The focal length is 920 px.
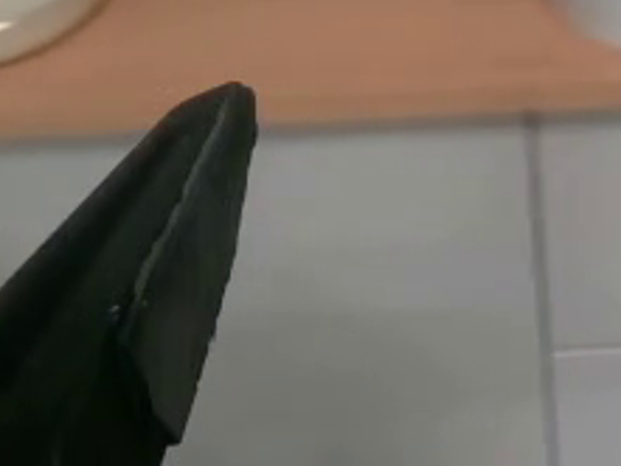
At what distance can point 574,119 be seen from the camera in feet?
1.444

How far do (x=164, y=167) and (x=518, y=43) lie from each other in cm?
37.1

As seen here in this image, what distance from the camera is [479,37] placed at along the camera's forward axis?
458 millimetres

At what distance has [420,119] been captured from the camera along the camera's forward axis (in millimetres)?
453

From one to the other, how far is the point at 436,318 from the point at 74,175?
22.8cm

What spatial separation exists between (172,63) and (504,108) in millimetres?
173

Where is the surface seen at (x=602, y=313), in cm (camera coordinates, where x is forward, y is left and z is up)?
(56.7, -18.3, -5.2)

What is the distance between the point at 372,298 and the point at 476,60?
188mm

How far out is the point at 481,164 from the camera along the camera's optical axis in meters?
0.471

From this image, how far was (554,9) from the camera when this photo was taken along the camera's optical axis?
45.8 cm

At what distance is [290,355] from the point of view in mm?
648

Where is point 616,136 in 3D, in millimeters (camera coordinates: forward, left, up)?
(445, -152, 48)

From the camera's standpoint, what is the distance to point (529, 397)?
659 millimetres

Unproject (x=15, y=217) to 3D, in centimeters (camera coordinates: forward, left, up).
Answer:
(55.4, 15.3, 1.0)

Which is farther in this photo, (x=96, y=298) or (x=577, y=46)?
(x=577, y=46)

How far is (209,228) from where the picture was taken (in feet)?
0.372

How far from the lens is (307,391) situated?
686 millimetres

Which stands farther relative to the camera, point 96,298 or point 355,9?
point 355,9

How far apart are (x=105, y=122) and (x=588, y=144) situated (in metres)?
0.236

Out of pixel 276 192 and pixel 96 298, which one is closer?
pixel 96 298

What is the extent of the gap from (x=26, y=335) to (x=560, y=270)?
478 mm
